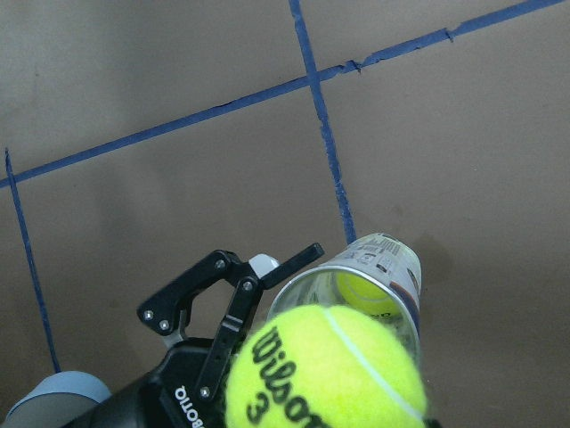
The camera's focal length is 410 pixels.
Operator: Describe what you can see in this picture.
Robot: A black robot gripper is at the bottom of the view, with a bright yellow-green Wilson tennis ball close to the camera. Behind the ball is an open cylindrical container with another yellow-green ball inside. They are over a plain brownish-grey surface marked with crossing lines of blue tape, and part of a rounded grey and light blue object shows in the bottom left corner.
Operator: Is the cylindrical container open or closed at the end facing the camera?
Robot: The end of the container facing the camera is open.
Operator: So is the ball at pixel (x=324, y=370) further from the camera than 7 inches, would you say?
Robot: No
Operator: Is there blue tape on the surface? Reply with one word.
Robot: Yes
